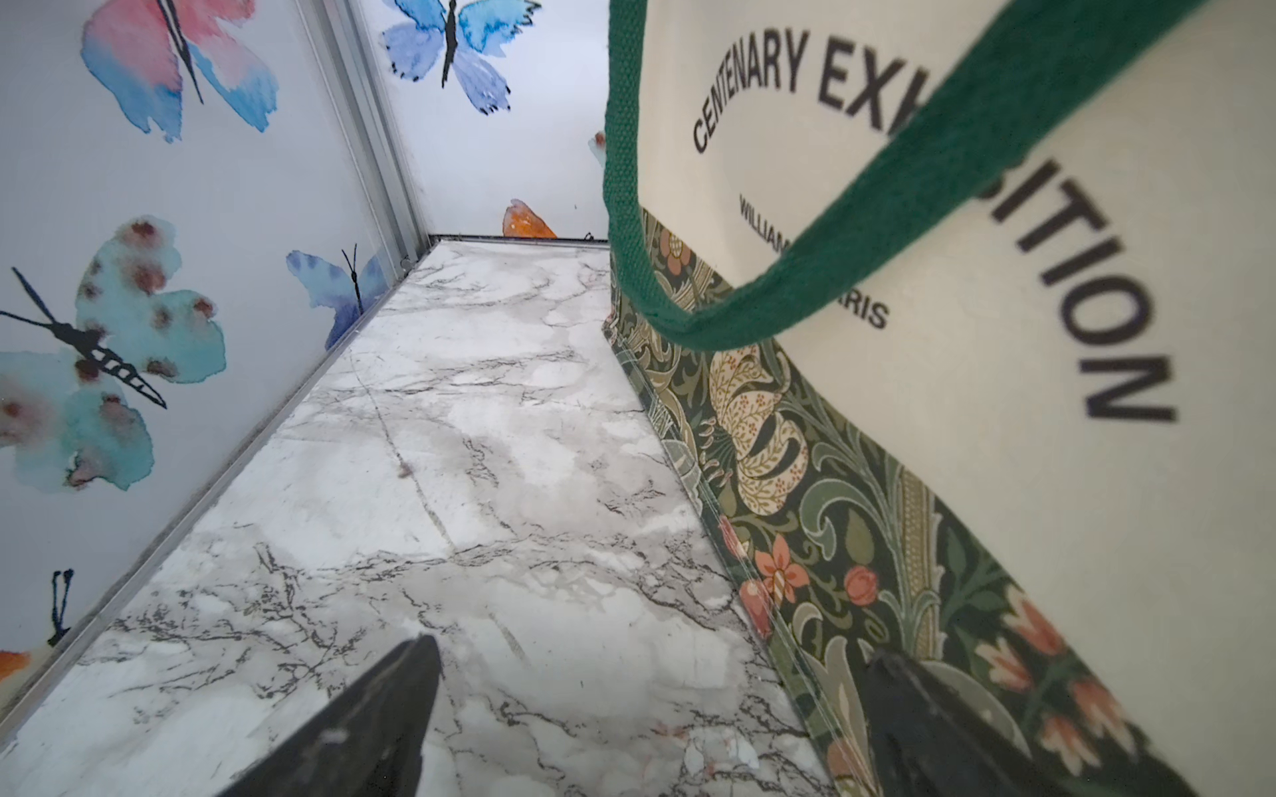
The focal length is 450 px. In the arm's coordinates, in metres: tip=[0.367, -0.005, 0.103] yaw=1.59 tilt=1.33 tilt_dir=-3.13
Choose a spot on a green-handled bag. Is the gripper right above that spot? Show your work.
Green-handled bag: pixel (967, 344)
Spot straight below the gripper: (638, 777)
Offset right in the image ≈ 0.064 m
Offset up in the image ≈ 0.036 m
Image right, in the arm's axes = (cos(yaw), sin(yaw)) = (cos(1.59), sin(1.59)) = (-0.019, 1.000)
Image up, in the arm's axes = (-sin(yaw), cos(yaw)) = (-1.000, -0.019)
Move = offset right × image right + offset up × image up = 0.064 × (-0.019, 1.000) + 0.036 × (-1.000, -0.019) = (-0.037, 0.063) m
Target = tip + move = (0.367, -0.005) + (-0.037, 0.063) = (0.330, 0.058) m
Length of the move = √((-0.037)² + 0.063²) = 0.073 m
Lined up (within 0.02 m)? 0.073 ≥ 0.02, so no
